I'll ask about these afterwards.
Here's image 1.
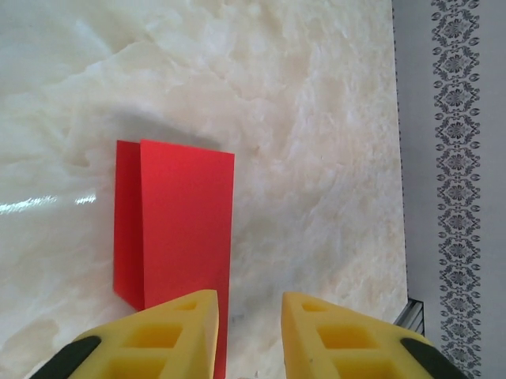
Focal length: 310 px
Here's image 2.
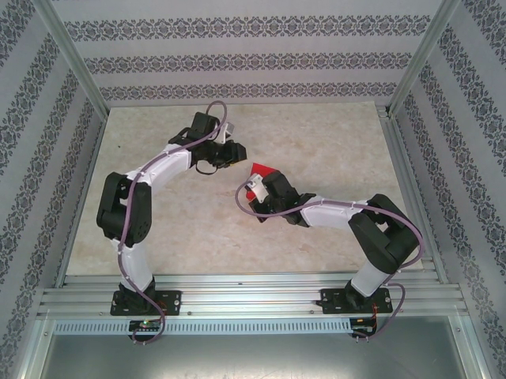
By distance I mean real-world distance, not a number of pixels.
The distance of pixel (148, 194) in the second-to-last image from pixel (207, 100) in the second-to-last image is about 5 inches.
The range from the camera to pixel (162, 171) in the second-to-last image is 7 inches.
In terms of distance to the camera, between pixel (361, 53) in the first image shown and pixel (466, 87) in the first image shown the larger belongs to pixel (466, 87) in the first image shown.
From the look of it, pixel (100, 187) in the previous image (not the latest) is 8 inches from the camera.
